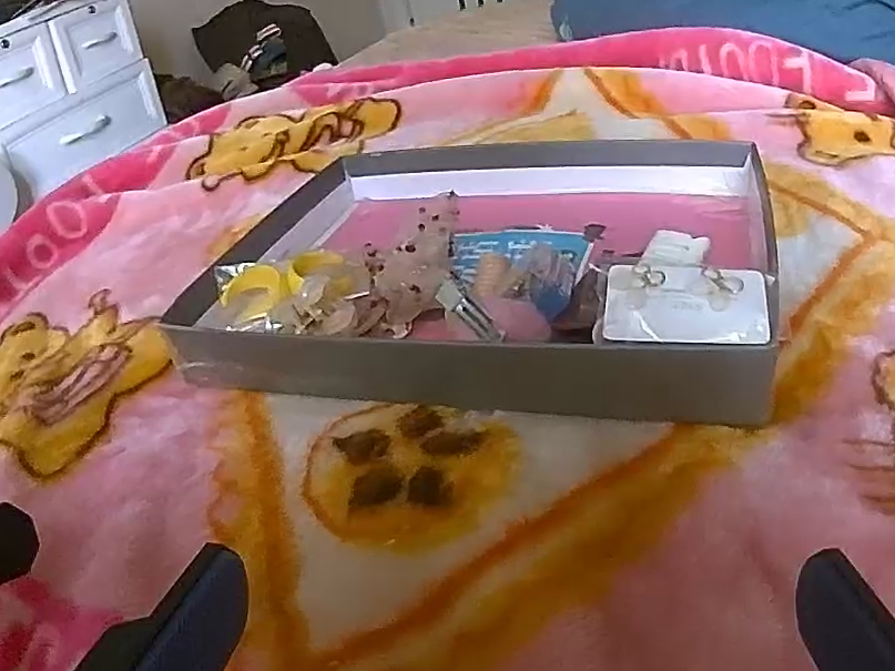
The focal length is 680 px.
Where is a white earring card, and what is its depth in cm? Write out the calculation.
Position in the image: (684, 304)
Edge pixels: (604, 302), (768, 306)
Apparent size = sqrt((768 - 604)^2 + (306 - 302)^2) = 164 px
True size: about 6.4 cm
Distance = focal length * true size / apparent size = 680 * 6.4 / 164 = 26.5 cm
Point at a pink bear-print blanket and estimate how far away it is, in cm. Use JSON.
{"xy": [640, 592], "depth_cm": 20.0}
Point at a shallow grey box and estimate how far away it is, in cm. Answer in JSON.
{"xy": [485, 387], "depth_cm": 28.4}
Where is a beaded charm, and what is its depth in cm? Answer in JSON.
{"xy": [418, 260], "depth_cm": 31.8}
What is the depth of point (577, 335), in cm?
28.7
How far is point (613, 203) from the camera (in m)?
0.433
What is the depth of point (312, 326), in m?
0.314
